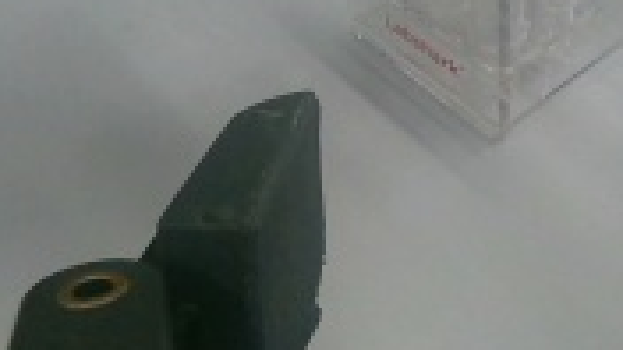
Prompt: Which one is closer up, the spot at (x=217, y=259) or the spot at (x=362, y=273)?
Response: The spot at (x=217, y=259)

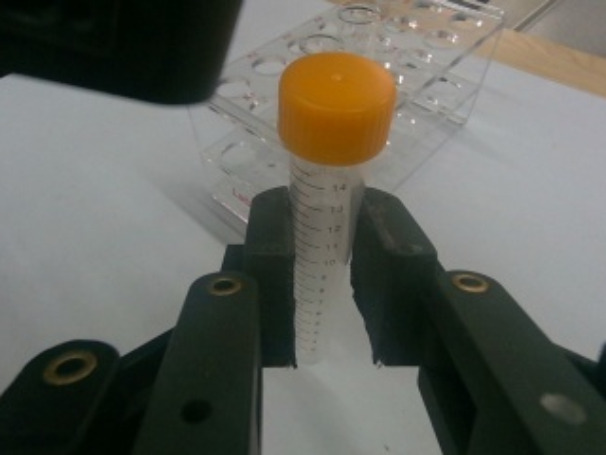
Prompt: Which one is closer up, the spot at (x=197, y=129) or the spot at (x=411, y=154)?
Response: The spot at (x=197, y=129)

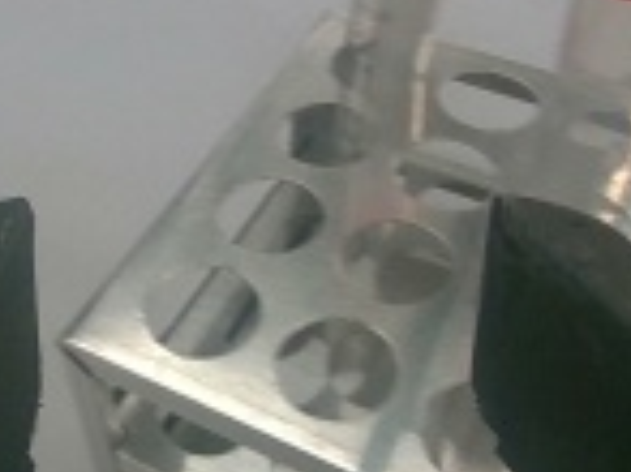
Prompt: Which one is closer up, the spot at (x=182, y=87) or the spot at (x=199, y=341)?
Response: The spot at (x=199, y=341)

